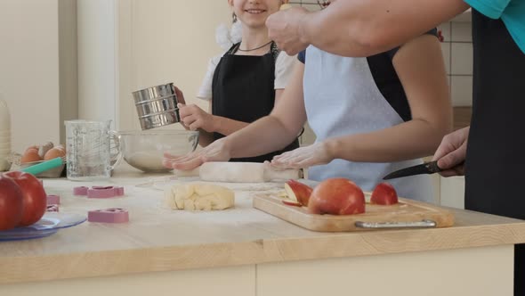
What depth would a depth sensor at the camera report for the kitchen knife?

2.26 m

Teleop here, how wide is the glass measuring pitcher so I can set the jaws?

0.13 m

